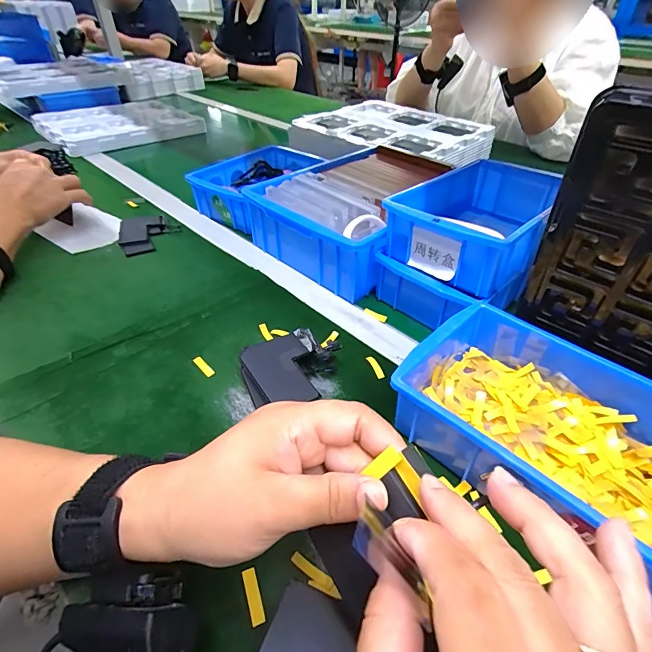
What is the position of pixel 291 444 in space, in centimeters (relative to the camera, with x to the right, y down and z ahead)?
(-1.5, 5.2, 17.1)

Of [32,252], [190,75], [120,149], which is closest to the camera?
[32,252]

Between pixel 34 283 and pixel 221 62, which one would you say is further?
pixel 221 62

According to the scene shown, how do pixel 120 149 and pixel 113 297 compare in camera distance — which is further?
pixel 120 149

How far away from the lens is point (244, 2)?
1.571 meters

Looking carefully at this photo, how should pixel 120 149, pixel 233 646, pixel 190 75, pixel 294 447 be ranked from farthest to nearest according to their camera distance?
1. pixel 190 75
2. pixel 120 149
3. pixel 233 646
4. pixel 294 447

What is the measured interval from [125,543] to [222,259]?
40.4 cm

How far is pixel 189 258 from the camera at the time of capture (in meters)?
0.529

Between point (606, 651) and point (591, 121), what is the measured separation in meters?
0.242

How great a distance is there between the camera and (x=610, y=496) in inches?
10.05

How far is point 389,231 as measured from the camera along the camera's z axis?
0.400 metres

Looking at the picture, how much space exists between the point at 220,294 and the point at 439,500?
14.43 inches

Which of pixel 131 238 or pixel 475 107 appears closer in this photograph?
pixel 131 238

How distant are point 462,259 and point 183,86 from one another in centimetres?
141.3

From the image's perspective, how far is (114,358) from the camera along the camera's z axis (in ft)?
1.241

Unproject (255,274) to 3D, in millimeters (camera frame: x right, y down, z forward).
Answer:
(-90, -66, 494)

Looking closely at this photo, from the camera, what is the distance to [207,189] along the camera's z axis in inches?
22.24

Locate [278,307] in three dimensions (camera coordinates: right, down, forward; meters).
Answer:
(-0.054, -0.021, 0.441)

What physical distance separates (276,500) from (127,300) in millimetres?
368

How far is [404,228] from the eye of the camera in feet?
1.239

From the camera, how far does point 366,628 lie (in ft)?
0.419

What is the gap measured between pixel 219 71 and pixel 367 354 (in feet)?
4.928

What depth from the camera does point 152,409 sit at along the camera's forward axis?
337mm
